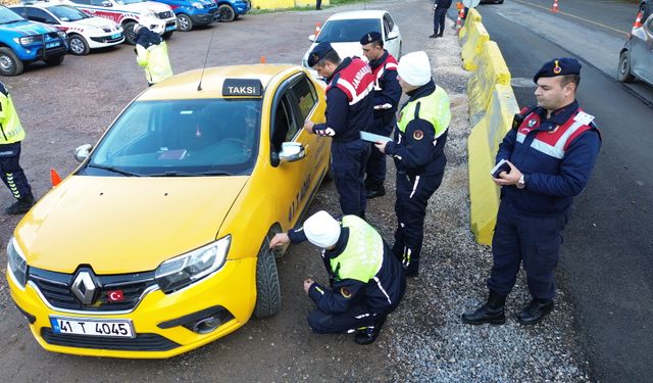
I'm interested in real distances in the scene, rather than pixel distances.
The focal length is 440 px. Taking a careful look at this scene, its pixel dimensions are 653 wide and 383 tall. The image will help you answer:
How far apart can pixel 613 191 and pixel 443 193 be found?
1.95 meters

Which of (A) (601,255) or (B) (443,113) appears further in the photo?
(A) (601,255)

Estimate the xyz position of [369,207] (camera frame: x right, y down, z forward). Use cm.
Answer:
(50, 19, 512)

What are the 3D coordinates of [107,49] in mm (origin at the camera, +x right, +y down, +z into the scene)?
(-7481, -4848, 15031)

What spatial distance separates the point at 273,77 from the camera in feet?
14.1

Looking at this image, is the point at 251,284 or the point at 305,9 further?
the point at 305,9

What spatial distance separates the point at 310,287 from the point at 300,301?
0.62 m

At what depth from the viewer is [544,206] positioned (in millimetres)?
2750

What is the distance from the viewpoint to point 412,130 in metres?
3.24

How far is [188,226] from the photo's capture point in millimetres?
2904

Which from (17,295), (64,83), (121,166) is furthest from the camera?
(64,83)

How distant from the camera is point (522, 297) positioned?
3.56 metres

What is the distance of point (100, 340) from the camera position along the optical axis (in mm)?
2783

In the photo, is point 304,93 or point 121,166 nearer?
point 121,166

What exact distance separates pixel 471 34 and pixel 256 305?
11287mm

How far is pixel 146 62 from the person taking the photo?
716cm

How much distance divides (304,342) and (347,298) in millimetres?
631

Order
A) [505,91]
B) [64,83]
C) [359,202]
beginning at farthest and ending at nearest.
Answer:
[64,83]
[505,91]
[359,202]

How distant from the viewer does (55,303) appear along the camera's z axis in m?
2.76

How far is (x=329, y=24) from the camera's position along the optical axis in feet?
34.0

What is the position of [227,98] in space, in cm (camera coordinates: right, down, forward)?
(-88, -82, 390)

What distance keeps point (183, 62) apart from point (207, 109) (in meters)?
10.0

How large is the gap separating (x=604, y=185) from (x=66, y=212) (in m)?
5.60
